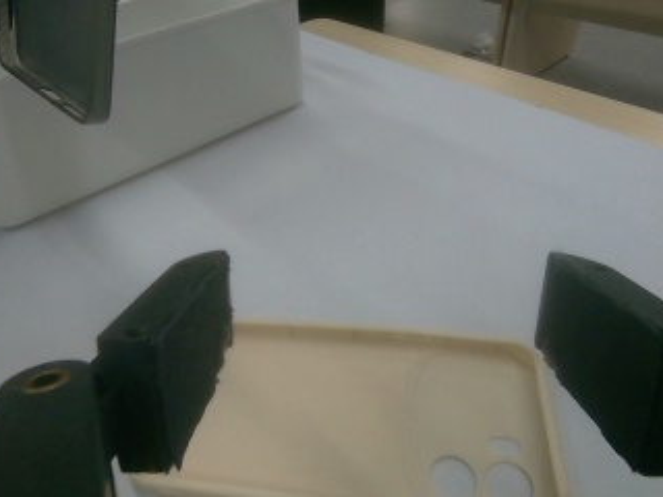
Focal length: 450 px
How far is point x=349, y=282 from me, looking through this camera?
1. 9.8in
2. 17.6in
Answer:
1. 9.8in
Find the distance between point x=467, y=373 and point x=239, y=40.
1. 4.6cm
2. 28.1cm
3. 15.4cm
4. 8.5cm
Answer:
2. 28.1cm
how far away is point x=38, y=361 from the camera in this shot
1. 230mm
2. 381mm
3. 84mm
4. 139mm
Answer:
1. 230mm
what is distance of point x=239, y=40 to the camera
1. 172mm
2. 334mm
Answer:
2. 334mm
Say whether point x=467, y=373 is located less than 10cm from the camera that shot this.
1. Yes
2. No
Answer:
2. No
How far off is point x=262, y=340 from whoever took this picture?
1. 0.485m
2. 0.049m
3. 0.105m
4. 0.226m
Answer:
4. 0.226m
